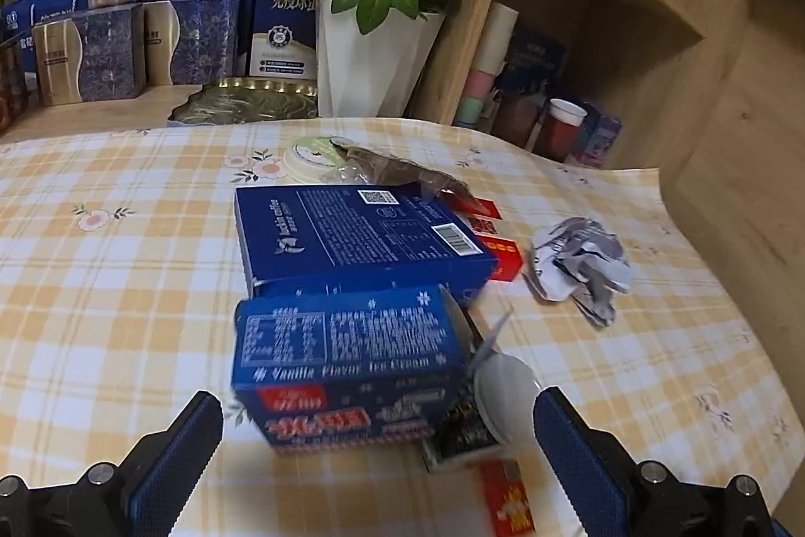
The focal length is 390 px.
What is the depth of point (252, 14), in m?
0.537
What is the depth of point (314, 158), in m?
0.354
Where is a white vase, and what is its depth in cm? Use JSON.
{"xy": [369, 74], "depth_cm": 44.2}
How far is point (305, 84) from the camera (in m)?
0.599
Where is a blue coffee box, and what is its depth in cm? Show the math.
Pixel: (347, 369)
Opposite edges: (232, 377), (465, 362)
Span in pixels = √((465 - 232)² + (377 - 362)²) = 233 px
True span ≈ 8.1 cm
Depth = focal length · true span / span in pixels = 390 · 8.1 / 233 = 13.6 cm
